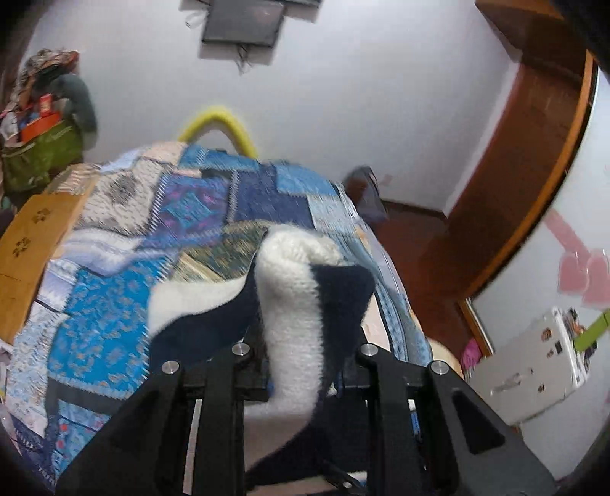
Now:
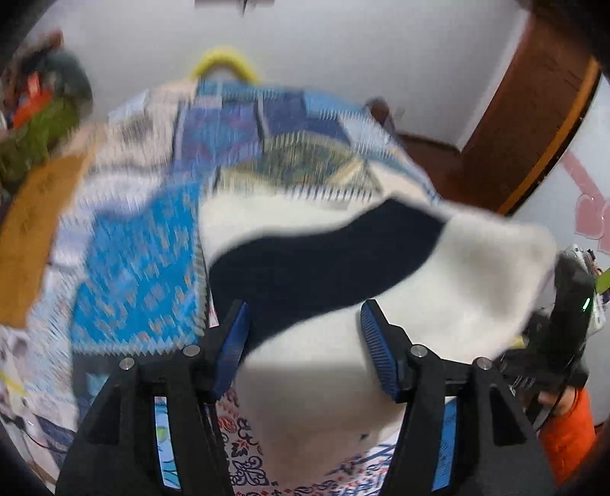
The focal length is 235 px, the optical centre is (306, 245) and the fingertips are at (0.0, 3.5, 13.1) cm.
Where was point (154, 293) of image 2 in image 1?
[114, 352]
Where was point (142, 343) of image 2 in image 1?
[102, 389]
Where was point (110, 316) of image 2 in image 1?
[81, 359]
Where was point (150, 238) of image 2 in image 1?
[117, 305]
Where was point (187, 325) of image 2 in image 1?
[135, 384]
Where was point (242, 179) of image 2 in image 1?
[194, 267]
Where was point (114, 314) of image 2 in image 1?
[84, 359]
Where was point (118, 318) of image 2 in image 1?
[86, 363]
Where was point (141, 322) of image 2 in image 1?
[103, 373]
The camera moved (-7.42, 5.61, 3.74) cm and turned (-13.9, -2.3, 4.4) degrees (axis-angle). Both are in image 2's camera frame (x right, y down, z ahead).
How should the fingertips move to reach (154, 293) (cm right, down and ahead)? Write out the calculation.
In image 1: (114, 352)
Lens distortion: too large to triangulate
Estimated depth ≈ 22.0 cm
Right of the camera ≈ -17.2 cm
Down from the camera ≈ 5.4 cm
Offset = (right, down, depth) − fingertips = (-17.2, 5.4, 22.0) − (0.0, 3.5, 13.1) = (-17.2, 1.9, 8.9) cm
Would the fingertips close on that exact spot? no
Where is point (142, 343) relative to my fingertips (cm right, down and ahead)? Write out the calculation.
In image 1: (102, 389)
Lens distortion: too large to triangulate
Estimated depth ≈ 19.0 cm
Right of the camera ≈ -17.7 cm
Down from the camera ≈ 10.6 cm
Offset = (right, down, depth) − fingertips = (-17.7, 10.6, 19.0) − (0.0, 3.5, 13.1) = (-17.7, 7.1, 5.9) cm
Would the fingertips close on that exact spot? no
